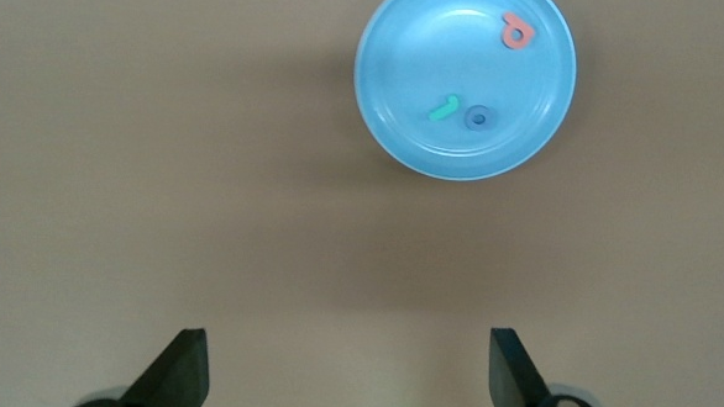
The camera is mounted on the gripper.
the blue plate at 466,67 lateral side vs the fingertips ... Right
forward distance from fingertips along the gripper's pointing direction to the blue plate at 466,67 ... 297 mm
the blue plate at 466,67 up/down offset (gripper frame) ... 122 mm up
